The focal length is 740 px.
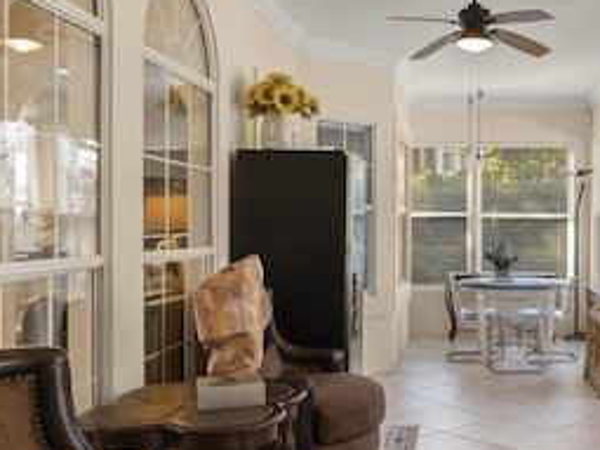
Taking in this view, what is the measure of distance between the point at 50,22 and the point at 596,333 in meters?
4.54

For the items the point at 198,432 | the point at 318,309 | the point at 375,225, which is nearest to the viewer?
the point at 198,432

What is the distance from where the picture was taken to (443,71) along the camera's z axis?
7.00 m

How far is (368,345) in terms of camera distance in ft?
20.7

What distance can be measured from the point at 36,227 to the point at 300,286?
1.83 m

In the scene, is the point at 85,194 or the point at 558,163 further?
the point at 558,163

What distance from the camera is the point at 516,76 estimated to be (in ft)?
23.3

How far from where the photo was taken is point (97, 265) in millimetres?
3180

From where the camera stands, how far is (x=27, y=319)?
281 cm

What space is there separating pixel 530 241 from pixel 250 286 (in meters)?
6.08

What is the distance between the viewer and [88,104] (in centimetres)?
316

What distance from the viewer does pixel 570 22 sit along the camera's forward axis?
5.24 m

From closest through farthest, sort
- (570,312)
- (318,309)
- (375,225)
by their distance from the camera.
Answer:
(318,309)
(375,225)
(570,312)

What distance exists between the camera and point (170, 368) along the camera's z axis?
392 cm

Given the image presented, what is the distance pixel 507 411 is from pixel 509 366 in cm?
166

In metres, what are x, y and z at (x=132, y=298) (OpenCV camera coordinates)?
(-0.69, 0.32, 3.40)

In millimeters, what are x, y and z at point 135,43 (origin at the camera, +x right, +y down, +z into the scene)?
(-670, -767, 3378)

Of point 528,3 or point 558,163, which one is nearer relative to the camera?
point 528,3

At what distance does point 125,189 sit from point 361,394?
1381mm

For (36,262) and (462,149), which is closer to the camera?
(36,262)

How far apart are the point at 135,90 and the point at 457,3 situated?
2.51 meters

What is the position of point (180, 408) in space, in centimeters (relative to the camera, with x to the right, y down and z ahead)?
(-43, 68, 287)

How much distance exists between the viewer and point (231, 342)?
2945 mm
